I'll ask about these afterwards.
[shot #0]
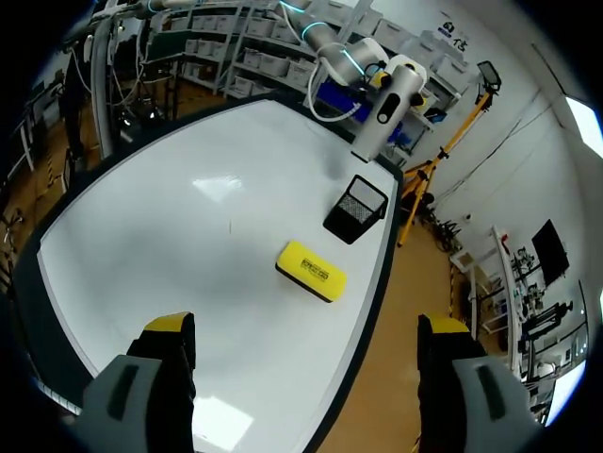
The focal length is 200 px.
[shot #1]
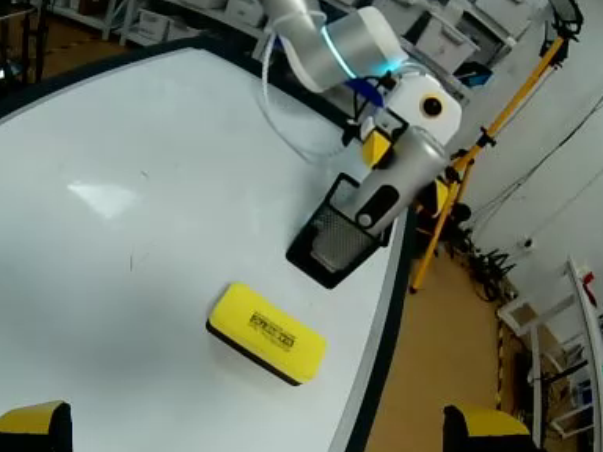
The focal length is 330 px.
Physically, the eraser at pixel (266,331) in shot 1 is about 11.4 centimeters in length.
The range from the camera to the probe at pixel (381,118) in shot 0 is 26.2 centimeters.
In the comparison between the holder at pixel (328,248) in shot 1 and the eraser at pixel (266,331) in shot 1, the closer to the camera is the eraser.
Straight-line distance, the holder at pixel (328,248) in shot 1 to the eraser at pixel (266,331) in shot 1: 12.2 centimeters.
